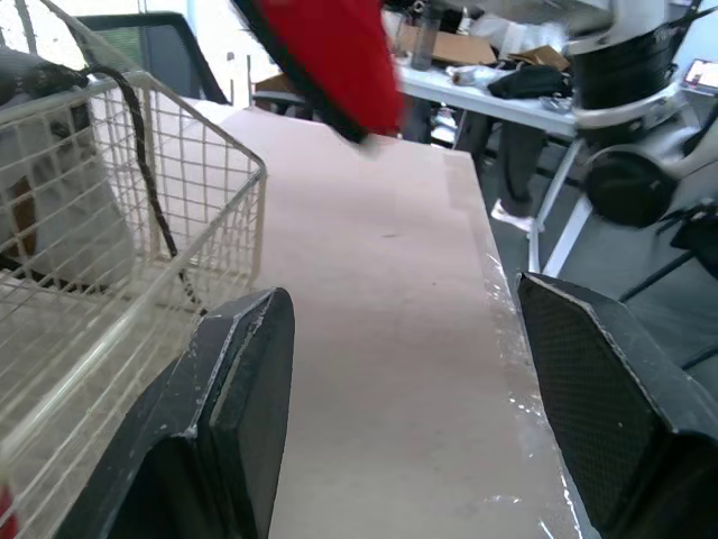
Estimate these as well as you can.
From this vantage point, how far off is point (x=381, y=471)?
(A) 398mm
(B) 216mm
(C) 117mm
B
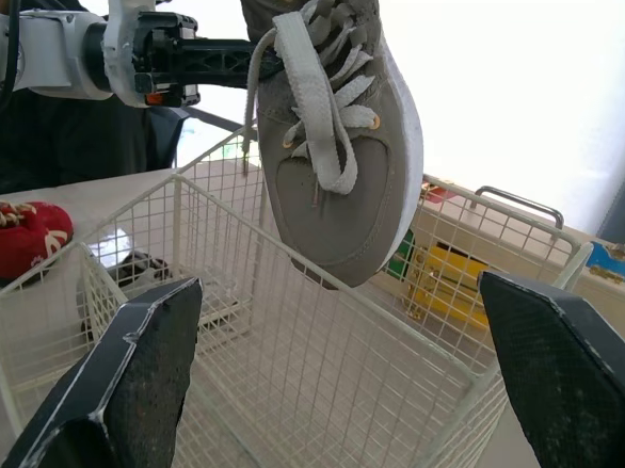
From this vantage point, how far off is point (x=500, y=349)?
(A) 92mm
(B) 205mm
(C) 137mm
A
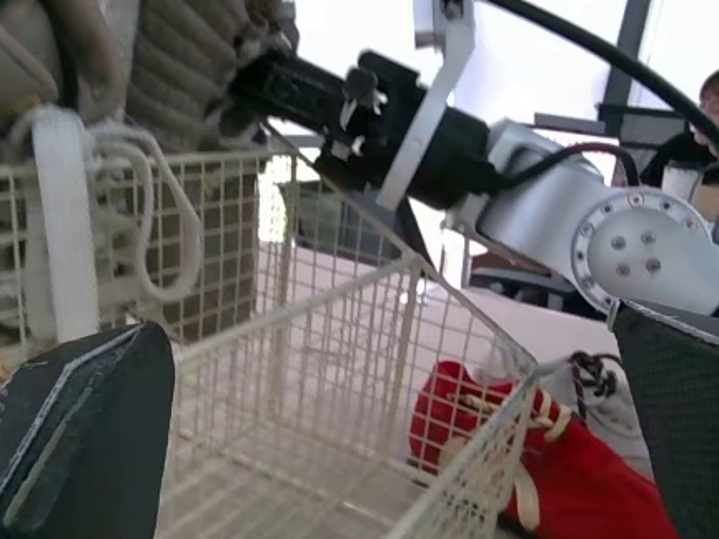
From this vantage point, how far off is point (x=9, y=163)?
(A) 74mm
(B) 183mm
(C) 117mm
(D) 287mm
B
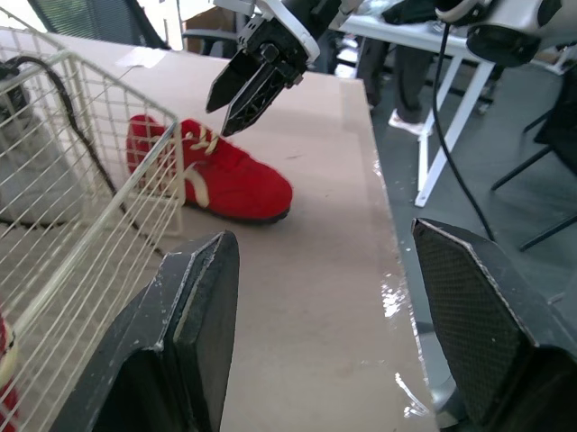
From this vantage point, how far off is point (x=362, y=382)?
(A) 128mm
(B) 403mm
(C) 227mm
C
